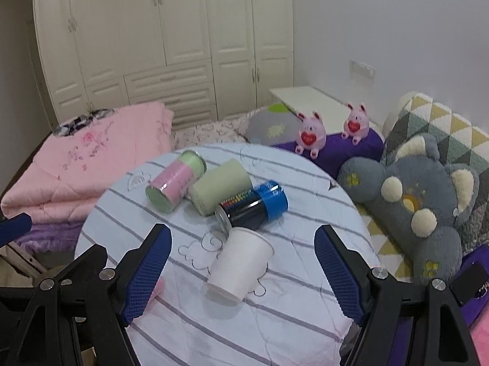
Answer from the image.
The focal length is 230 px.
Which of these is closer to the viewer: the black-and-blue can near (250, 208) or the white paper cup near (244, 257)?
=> the white paper cup
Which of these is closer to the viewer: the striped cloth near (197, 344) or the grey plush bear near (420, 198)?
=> the striped cloth
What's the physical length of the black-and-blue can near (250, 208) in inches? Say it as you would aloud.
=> five inches
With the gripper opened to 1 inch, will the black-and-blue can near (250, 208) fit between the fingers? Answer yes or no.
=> no
